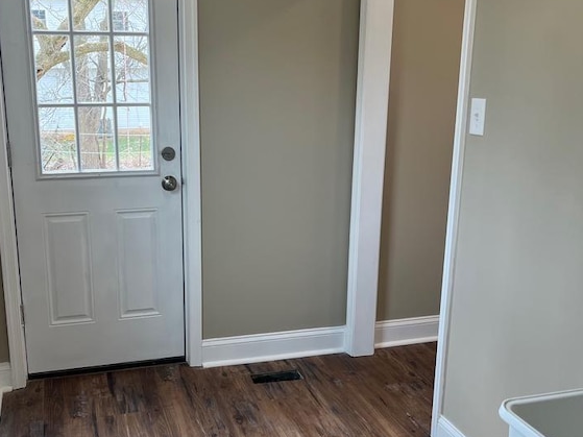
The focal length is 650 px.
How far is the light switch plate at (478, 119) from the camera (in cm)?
222.7
